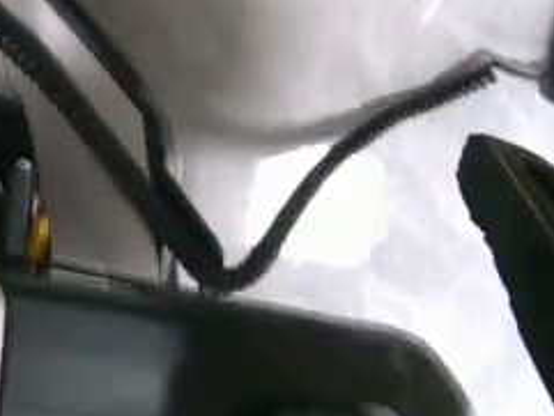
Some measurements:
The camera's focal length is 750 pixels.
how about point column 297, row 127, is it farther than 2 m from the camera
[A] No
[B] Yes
A
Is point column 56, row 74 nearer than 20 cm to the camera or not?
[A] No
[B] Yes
A
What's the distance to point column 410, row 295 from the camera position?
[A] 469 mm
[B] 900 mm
B
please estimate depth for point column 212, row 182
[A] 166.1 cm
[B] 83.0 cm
B
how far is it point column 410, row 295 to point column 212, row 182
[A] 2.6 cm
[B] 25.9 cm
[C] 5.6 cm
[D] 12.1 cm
B
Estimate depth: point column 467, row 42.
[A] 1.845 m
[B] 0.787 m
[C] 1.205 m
B
